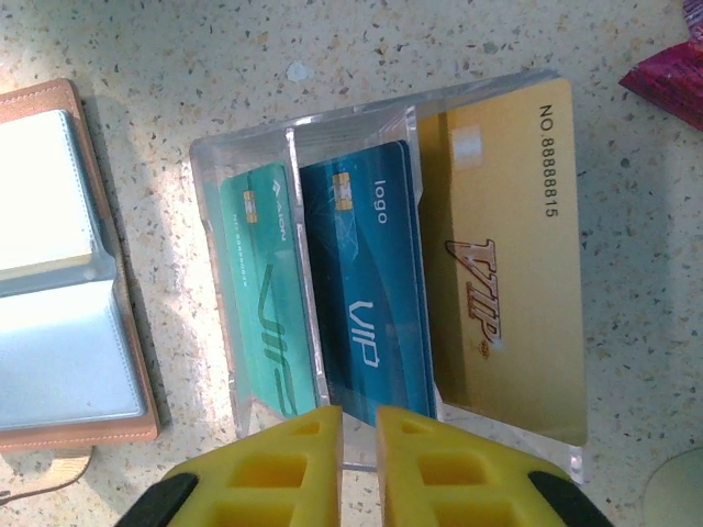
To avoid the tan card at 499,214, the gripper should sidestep left.
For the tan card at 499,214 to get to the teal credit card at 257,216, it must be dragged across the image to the left.
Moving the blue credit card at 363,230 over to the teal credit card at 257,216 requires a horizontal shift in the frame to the left.
